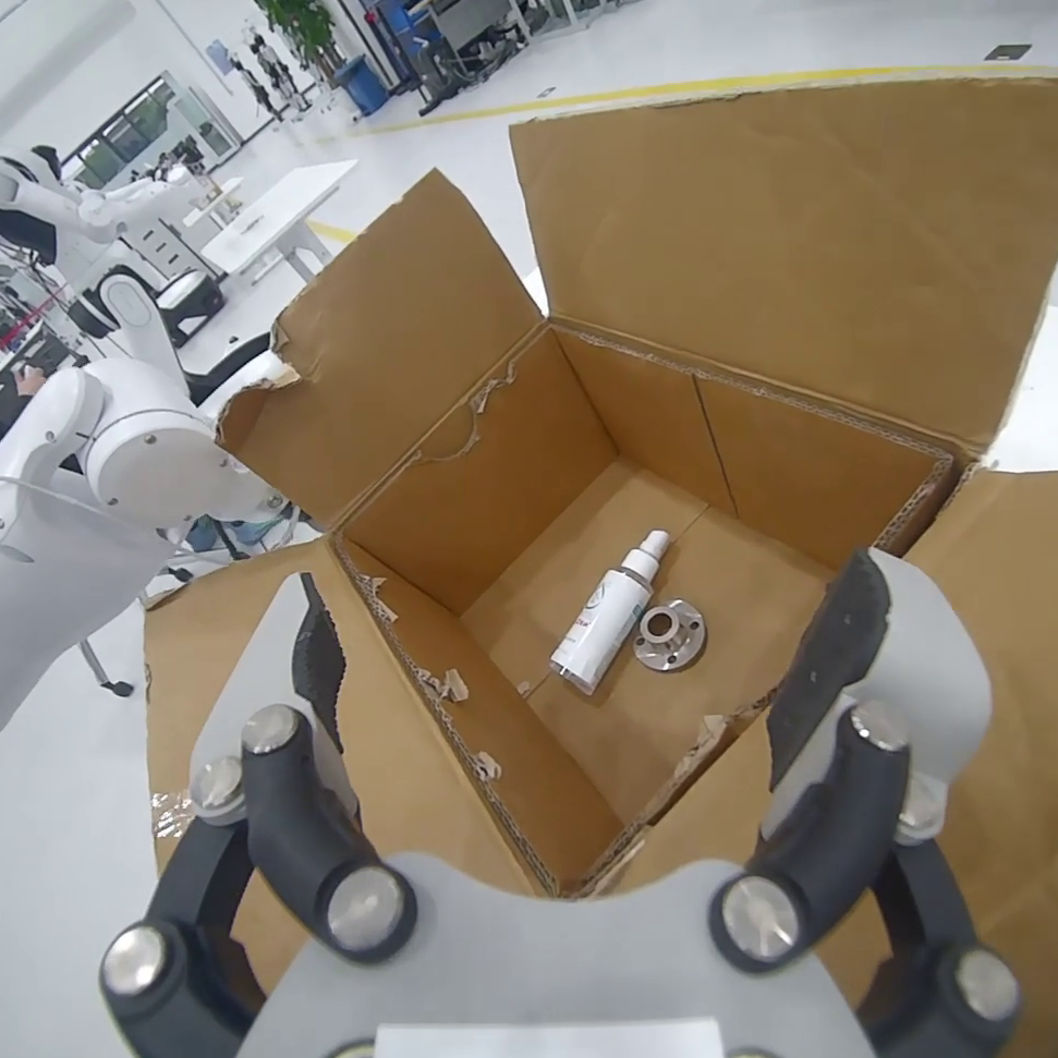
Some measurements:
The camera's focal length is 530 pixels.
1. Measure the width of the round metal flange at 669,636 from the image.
~0.050 meters.
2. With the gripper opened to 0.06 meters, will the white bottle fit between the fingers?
Yes.
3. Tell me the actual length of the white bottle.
~0.136 meters.
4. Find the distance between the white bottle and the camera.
~0.374 meters.
